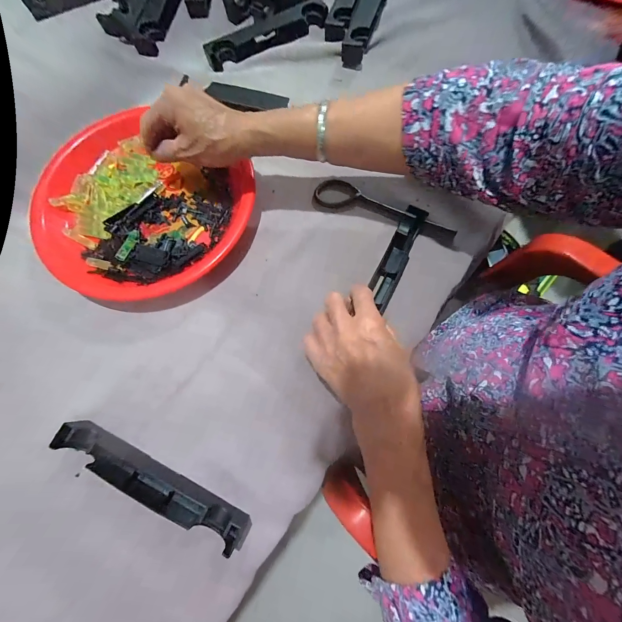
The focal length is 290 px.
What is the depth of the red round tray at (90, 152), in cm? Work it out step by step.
Edge pixels: (29, 203), (255, 203)
Actual size ≈ 27.5 cm
Size in the image = 255 − 29 = 226 px
Distance from the camera = focal length × actual size ÷ size in the image = 290 × 27.5 ÷ 226 = 35.3 cm
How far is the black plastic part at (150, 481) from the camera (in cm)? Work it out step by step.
Edge pixels: (60, 427), (244, 542)
Actual size ≈ 20.6 cm
Size in the image = √((244 − 60)² + (542 − 427)²) = 217 px
Distance from the camera = focal length × actual size ÷ size in the image = 290 × 20.6 ÷ 217 = 27.5 cm
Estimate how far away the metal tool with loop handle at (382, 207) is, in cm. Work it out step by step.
Edge pixels: (313, 192), (456, 232)
Actual size ≈ 18.4 cm
Size in the image = √((456 − 313)² + (232 − 192)²) = 148 px
Distance from the camera = focal length × actual size ÷ size in the image = 290 × 18.4 ÷ 148 = 36.1 cm
